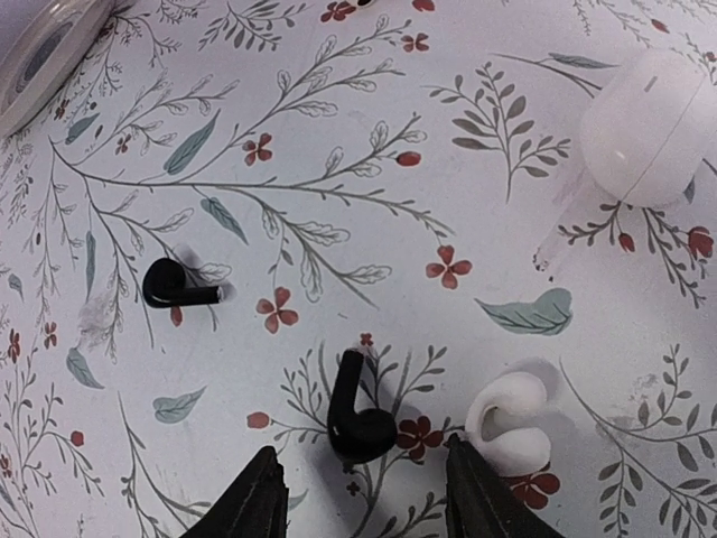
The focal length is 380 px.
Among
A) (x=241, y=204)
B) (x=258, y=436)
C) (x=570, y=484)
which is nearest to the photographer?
(x=570, y=484)

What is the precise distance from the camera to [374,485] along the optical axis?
0.098m

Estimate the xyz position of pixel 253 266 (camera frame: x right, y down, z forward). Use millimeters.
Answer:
(-36, 0, 125)

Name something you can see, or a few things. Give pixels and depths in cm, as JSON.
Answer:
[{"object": "white oval case", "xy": [655, 124], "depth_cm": 8.1}, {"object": "white earbud", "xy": [510, 420], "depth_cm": 9.3}]

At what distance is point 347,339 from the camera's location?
0.111 metres

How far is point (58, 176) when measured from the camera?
17.5cm

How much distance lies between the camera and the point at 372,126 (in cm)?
12.8

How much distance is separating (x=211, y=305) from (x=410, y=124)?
9.3 centimetres

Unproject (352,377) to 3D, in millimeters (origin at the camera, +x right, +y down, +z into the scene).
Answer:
(-2, 31, 104)

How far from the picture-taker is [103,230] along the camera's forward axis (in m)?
0.150

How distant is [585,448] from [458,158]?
9.7 cm

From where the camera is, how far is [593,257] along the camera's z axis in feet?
0.325

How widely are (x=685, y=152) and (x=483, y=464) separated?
0.338 ft

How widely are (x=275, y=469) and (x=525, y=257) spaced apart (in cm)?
9.1

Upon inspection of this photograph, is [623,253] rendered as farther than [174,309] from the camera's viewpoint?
No

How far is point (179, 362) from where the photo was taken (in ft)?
0.403

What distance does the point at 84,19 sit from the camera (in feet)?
0.619

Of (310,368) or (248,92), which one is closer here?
(310,368)
